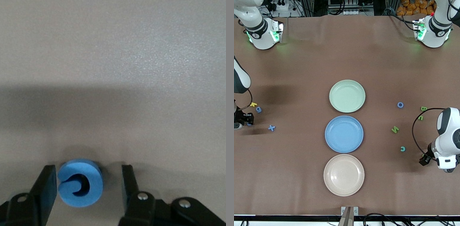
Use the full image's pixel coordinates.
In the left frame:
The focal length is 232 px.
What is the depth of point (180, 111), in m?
0.156
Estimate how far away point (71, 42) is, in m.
0.156
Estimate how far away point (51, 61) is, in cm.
15.7
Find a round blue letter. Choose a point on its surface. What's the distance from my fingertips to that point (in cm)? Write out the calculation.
Where the fingertips would meet: pixel (88, 176), depth ≈ 16.4 cm
Round blue letter: pixel (80, 183), depth ≈ 15.5 cm
Forward = object depth − fingertip depth = 15.5 − 16.4 = -0.9 cm
Right of the fingertips ≈ -0.5 cm
Down from the fingertips ≈ 0.1 cm
Distance = √(forward² + right² + down²) = √((-0.9)² + (-0.5)² + 0.1²) = 1.0 cm
